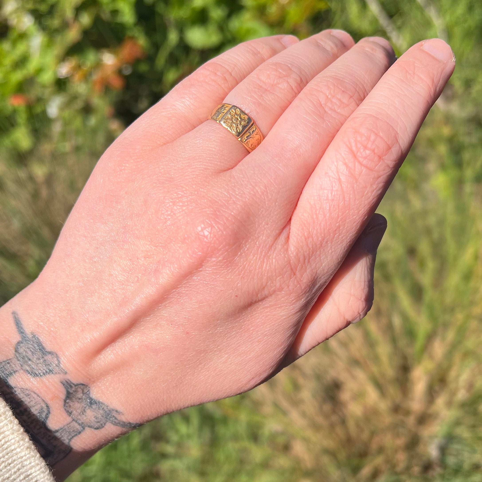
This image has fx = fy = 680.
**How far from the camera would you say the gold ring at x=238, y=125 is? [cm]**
about 21.6 cm

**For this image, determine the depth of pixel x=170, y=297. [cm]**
about 21.1 cm

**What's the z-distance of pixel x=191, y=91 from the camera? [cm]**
about 22.8 cm

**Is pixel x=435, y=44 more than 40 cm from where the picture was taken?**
no

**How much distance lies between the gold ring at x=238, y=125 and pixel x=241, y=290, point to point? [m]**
about 0.052 m

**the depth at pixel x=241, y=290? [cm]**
about 20.8 cm

